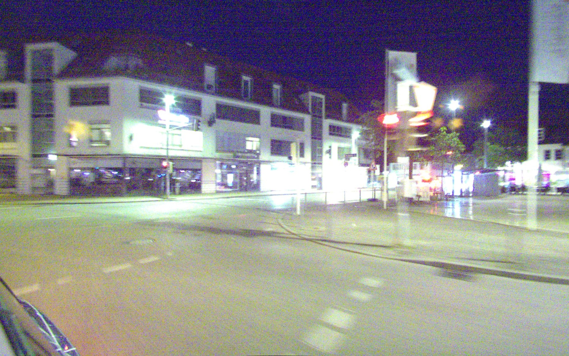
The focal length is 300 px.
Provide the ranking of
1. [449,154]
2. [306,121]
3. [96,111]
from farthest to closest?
[306,121], [96,111], [449,154]

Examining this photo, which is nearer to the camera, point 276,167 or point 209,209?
point 209,209

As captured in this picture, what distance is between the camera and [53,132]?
26733mm

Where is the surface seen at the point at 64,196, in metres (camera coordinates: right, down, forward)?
(-19.23, 1.68, 26.43)

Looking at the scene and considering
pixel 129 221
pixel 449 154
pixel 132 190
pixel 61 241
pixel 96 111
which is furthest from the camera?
pixel 132 190

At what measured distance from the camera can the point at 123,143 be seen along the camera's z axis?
2568 centimetres

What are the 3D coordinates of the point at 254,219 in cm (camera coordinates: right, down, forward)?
(-107, 175, 1238)

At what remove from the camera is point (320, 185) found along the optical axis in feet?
144

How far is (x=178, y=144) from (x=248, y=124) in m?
8.86

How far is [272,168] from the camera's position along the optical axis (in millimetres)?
39959

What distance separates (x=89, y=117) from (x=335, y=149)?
104 feet

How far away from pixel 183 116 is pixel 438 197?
23956 millimetres

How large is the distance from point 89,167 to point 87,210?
12.2m

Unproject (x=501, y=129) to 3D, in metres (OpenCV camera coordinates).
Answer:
(30.26, -6.32, 40.42)

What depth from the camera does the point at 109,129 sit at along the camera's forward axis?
2579 centimetres

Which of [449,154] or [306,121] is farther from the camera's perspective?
[306,121]

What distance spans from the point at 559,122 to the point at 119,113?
58799 millimetres

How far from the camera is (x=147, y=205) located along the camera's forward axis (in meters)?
20.4

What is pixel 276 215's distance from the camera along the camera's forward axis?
543 inches

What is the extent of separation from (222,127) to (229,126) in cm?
94

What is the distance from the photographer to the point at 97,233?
9.03m

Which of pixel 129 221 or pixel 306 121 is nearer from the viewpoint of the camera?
pixel 129 221

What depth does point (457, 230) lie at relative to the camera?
8.42 m
